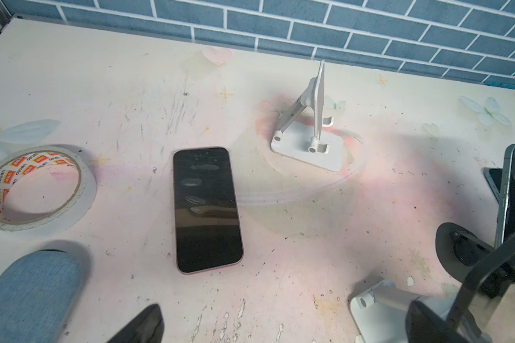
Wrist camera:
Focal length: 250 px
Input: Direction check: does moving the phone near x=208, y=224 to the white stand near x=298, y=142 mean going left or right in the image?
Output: right
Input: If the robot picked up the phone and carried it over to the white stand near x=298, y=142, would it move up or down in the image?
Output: up
